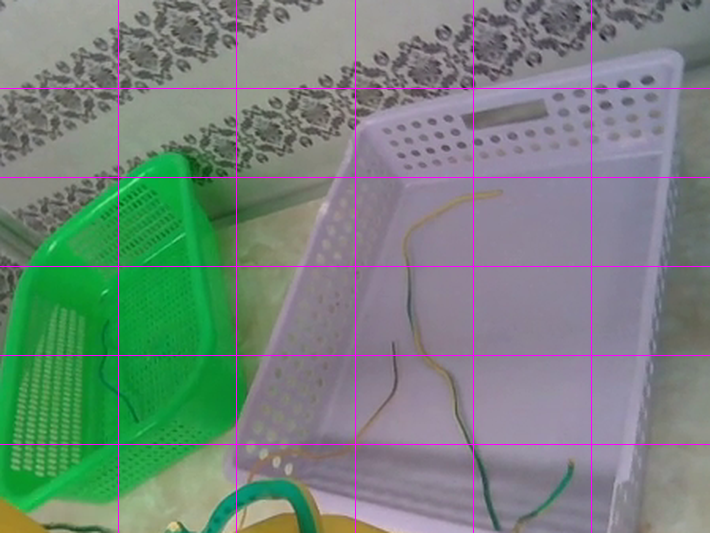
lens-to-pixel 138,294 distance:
0.743 meters.
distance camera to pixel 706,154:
0.471 meters.
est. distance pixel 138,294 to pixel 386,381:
0.391 meters.
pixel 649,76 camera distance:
0.443 meters.
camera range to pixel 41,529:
0.216 meters.
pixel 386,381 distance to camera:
0.487 meters.
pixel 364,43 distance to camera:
0.571 meters.
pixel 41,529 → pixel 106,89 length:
0.537 meters.
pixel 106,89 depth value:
0.648 meters.
